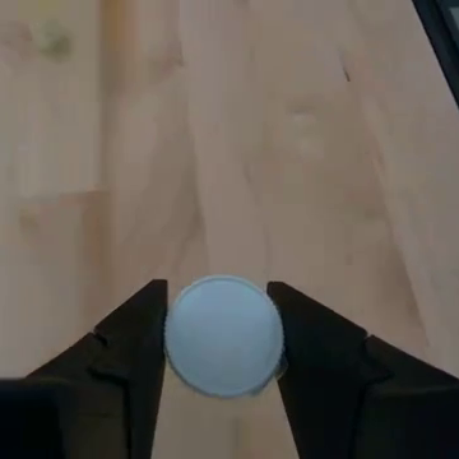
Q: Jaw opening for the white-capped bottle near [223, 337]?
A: I'd say 26 mm.
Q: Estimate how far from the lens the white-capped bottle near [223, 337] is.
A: Roughly 90 mm from the viewpoint.
